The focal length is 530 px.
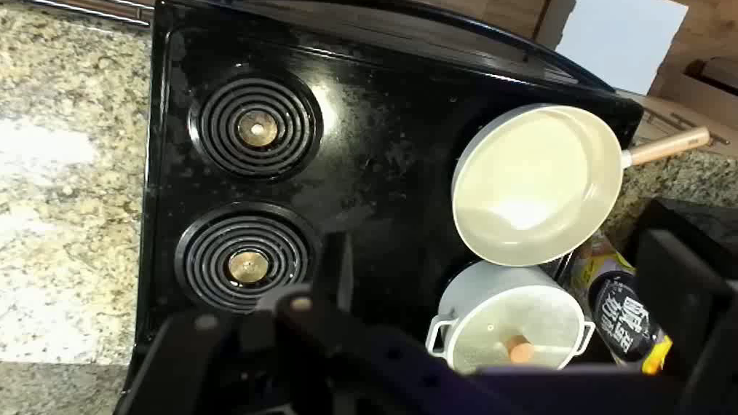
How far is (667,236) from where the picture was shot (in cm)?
14.9

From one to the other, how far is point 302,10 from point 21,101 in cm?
41.3

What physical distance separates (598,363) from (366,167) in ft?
2.236

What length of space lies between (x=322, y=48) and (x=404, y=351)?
2.303ft

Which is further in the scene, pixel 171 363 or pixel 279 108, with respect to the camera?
pixel 279 108

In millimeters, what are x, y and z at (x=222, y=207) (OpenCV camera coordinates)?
(-223, -1, 830)

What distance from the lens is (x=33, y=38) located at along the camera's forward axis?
0.723 metres

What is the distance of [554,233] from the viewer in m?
0.928

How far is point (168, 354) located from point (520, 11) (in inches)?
70.31

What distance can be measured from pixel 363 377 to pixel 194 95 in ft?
2.350

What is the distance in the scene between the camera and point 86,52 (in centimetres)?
74.1

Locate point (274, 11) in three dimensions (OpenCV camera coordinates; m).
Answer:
(-0.135, -0.280, 0.769)

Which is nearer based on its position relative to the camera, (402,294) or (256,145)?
(256,145)

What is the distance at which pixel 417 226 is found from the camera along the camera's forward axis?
919 millimetres

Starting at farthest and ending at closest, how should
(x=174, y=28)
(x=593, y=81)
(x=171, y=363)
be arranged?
(x=593, y=81), (x=174, y=28), (x=171, y=363)

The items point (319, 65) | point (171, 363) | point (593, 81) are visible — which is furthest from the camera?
point (593, 81)

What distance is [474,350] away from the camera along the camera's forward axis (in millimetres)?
925

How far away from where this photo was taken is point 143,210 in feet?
2.673

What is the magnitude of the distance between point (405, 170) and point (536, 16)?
111.5 cm

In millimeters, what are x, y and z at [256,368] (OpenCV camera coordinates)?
(-23, 34, 114)

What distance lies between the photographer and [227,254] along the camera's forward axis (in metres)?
0.864

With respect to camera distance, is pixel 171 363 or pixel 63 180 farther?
pixel 63 180

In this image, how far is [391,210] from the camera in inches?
35.15
